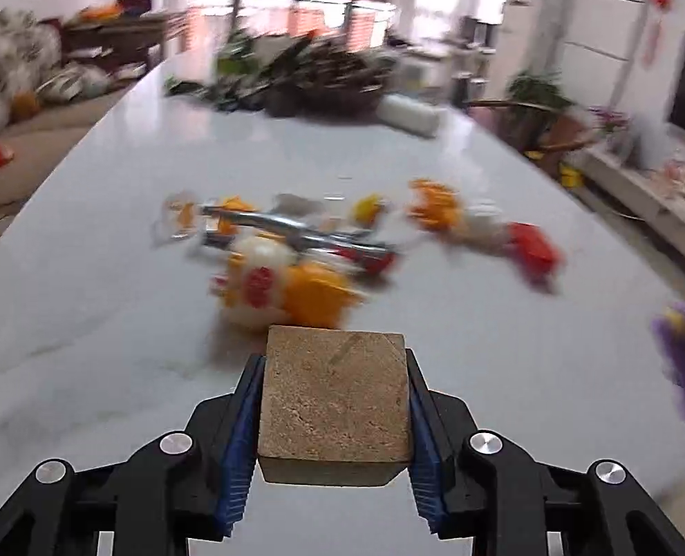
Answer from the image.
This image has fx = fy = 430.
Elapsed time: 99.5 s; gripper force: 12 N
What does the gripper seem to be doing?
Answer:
Holding a block above a table
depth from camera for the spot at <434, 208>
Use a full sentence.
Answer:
The depth of the spot at <434, 208> is 0.454 m.
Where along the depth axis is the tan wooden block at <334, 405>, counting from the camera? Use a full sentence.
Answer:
The estimated depth of the tan wooden block at <334, 405> from the camera is 0.092 m.
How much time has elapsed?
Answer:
99.5 s
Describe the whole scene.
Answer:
A black gripper with blue pads holds a tan block over a long, pale tabletop. Beyond it is a blurry scatter of small orange, white, red and yellow items with a shiny metal object among them. Farther back are a dark leafy pile on the table, a potted plant and bright windows.
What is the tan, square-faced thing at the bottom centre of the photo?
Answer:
It is a block that looks like wood.
